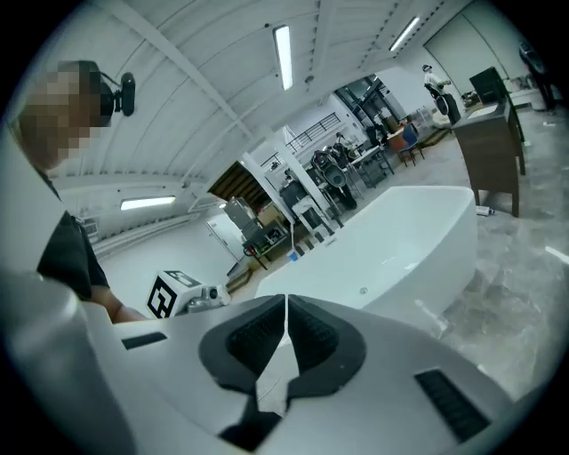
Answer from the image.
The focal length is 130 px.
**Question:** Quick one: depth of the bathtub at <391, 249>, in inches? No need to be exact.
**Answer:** It's about 27 inches away.

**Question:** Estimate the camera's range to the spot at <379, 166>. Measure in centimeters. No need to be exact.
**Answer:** Maybe 287 centimeters.

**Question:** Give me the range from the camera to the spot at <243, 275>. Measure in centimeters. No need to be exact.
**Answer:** Its depth is about 337 centimeters.

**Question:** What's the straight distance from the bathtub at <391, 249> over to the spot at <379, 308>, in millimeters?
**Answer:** I get 446 millimeters.

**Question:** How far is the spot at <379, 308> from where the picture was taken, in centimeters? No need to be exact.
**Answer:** Maybe 40 centimeters.

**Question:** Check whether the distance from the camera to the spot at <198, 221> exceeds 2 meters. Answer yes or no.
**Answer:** Yes.

